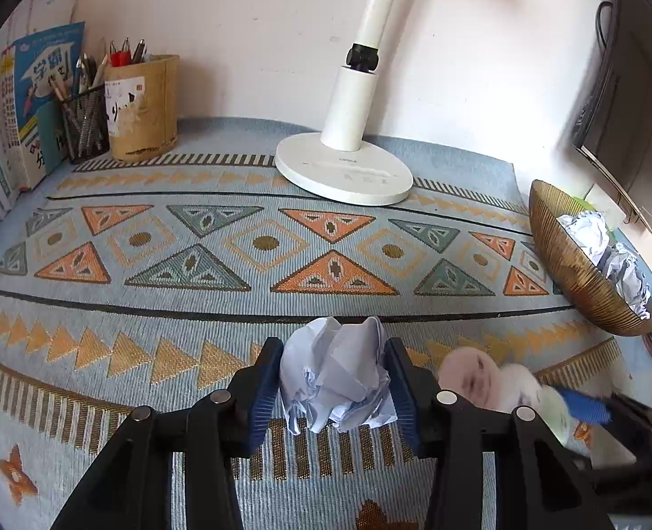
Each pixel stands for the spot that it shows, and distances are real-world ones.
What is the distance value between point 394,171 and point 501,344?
210 millimetres

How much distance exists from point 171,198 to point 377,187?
0.624 feet

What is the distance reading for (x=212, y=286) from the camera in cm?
15.8

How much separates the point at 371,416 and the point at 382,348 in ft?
0.088

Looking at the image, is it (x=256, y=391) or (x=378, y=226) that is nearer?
(x=256, y=391)

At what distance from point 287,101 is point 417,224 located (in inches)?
9.33

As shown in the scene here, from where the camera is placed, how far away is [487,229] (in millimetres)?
284

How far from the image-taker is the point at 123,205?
7.61 inches

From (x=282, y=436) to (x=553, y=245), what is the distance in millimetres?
287

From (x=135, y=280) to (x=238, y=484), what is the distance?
0.440ft

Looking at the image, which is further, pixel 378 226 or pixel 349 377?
pixel 378 226

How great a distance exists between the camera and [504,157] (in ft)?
1.304

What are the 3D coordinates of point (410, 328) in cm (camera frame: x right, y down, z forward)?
(5.4, 4.0, 16.5)

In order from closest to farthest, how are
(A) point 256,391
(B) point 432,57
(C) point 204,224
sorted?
(A) point 256,391 → (C) point 204,224 → (B) point 432,57

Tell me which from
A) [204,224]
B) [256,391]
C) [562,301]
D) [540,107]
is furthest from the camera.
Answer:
[540,107]

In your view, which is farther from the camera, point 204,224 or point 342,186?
point 342,186

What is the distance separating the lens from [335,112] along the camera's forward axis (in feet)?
0.902

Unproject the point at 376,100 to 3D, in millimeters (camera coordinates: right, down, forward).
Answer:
(69, -228, 329)

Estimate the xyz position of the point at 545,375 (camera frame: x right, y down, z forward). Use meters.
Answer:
(0.173, 0.086, 0.152)

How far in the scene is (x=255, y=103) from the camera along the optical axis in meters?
0.317

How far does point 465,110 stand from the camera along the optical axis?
13.28 inches

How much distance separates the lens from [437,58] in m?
0.280

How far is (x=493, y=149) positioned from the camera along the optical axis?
0.386m
